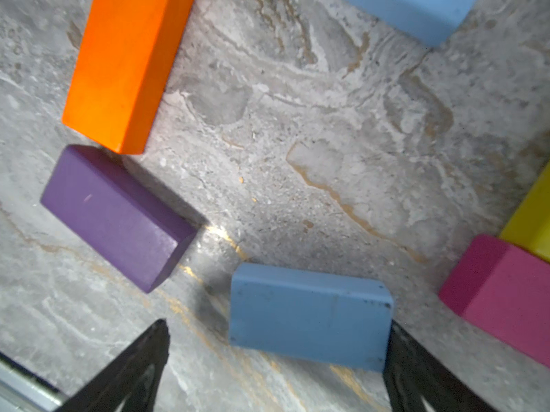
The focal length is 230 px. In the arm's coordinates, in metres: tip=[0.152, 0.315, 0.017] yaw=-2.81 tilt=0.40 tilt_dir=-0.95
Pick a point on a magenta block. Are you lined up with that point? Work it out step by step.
Magenta block: pixel (534, 321)
Going straight down, the gripper lands at: (277, 333)
Gap right in the picture ≈ 0.087 m
Gap up in the picture ≈ 0.016 m
Picture right, in the arm's axes = (cos(yaw), sin(yaw)) = (cos(-2.81), sin(-2.81)) = (-0.946, -0.326)
Picture up, in the arm's axes = (-sin(yaw), cos(yaw)) = (0.326, -0.946)
Move = gap right · picture right + gap up · picture up = 0.087 · (-0.946, -0.326) + 0.016 · (0.326, -0.946) = (-0.077, -0.043) m
New position = tip + move = (0.152, 0.315) + (-0.077, -0.043) = (0.075, 0.272) m
Distance to move = √((-0.077)² + (-0.043)²) = 0.088 m
Lined up (within 0.02 m)? 0.088 ≥ 0.02, so no
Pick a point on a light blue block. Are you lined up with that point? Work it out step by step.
Light blue block: pixel (312, 318)
Going straight down, the gripper lands at: (277, 333)
Gap right in the picture ≈ 0.014 m
Gap up in the picture ≈ 0.011 m
Picture right, in the arm's axes = (cos(yaw), sin(yaw)) = (cos(-2.81), sin(-2.81)) = (-0.946, -0.326)
Picture up, in the arm's axes = (-sin(yaw), cos(yaw)) = (0.326, -0.946)
Move = gap right · picture right + gap up · picture up = 0.014 · (-0.946, -0.326) + 0.011 · (0.326, -0.946) = (-0.010, -0.015) m
New position = tip + move = (0.152, 0.315) + (-0.010, -0.015) = (0.142, 0.300) m
Distance to move = √((-0.010)² + (-0.015)²) = 0.018 m
Lined up (within 0.02 m)? 0.018 < 0.02, so yes
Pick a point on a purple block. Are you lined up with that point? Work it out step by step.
Purple block: pixel (117, 217)
Going straight down, the gripper lands at: (277, 333)
Gap right in the picture ≈ -0.065 m
Gap up in the picture ≈ 0.045 m
Picture right, in the arm's axes = (cos(yaw), sin(yaw)) = (cos(-2.81), sin(-2.81)) = (-0.946, -0.326)
Picture up, in the arm's axes = (-sin(yaw), cos(yaw)) = (0.326, -0.946)
Move = gap right · picture right + gap up · picture up = -0.065 · (-0.946, -0.326) + 0.045 · (0.326, -0.946) = (0.076, -0.021) m
New position = tip + move = (0.152, 0.315) + (0.076, -0.021) = (0.228, 0.294) m
Distance to move = √(0.076² + (-0.021)²) = 0.079 m
Lined up (within 0.02 m)? 0.079 ≥ 0.02, so no
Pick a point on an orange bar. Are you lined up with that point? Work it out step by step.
Orange bar: pixel (123, 71)
Going straight down, the gripper lands at: (277, 333)
Gap right in the picture ≈ -0.058 m
Gap up in the picture ≈ 0.096 m
Picture right, in the arm's axes = (cos(yaw), sin(yaw)) = (cos(-2.81), sin(-2.81)) = (-0.946, -0.326)
Picture up, in the arm's axes = (-sin(yaw), cos(yaw)) = (0.326, -0.946)
Move = gap right · picture right + gap up · picture up = -0.058 · (-0.946, -0.326) + 0.096 · (0.326, -0.946) = (0.086, -0.072) m
New position = tip + move = (0.152, 0.315) + (0.086, -0.072) = (0.238, 0.243) m
Distance to move = √(0.086² + (-0.072)²) = 0.112 m
Lined up (within 0.02 m)? 0.112 ≥ 0.02, so no
